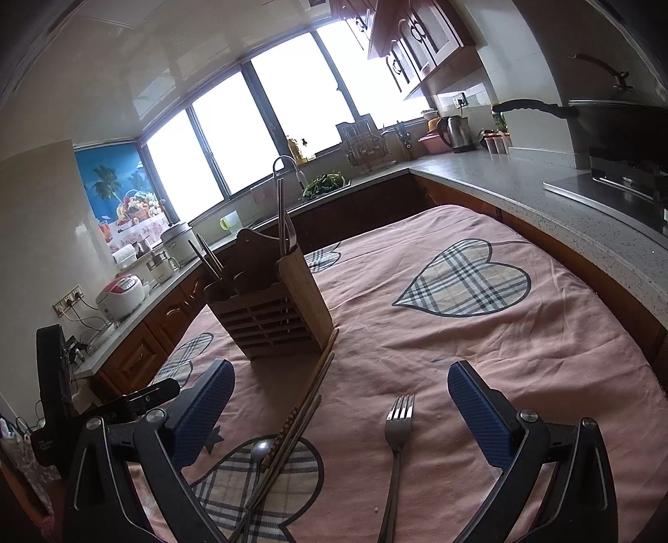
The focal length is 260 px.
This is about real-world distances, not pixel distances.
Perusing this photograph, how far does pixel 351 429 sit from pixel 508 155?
3.458ft

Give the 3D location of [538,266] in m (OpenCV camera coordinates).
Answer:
(0.279, -0.029, 0.280)

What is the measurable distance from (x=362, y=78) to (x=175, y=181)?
2004 mm

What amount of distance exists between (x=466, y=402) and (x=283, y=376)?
28.0cm

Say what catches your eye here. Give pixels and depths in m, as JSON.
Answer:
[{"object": "U-shaped kitchen counter", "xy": [522, 184], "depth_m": 0.439}, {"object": "slatted wooden utensil holder", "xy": [272, 318], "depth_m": 0.327}, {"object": "metal fork", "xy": [399, 422], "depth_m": 0.194}, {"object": "metal spoon", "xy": [262, 449], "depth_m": 0.223}]

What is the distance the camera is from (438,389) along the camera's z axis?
21.4cm

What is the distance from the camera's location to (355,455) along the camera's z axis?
0.192 meters

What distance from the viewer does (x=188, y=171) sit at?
2006 mm

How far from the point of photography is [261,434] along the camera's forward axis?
248 millimetres

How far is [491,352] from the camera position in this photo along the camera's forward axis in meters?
0.221

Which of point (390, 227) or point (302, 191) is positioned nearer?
point (390, 227)

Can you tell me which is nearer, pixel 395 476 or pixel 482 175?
pixel 395 476

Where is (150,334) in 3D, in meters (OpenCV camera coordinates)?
(-0.939, 0.236, 1.007)

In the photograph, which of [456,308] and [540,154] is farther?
[540,154]

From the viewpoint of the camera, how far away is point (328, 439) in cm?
21.7

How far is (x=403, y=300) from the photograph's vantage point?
1.207 ft

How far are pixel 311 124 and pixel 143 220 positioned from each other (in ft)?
5.648

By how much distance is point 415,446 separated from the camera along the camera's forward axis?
17.6 cm
